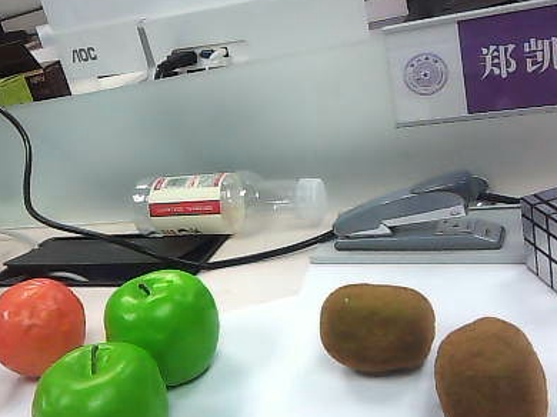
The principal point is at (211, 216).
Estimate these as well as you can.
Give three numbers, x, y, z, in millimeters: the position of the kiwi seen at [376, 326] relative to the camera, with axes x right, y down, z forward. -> [99, 66, 391]
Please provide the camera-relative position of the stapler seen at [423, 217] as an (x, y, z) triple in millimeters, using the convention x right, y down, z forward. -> [172, 1, 528]
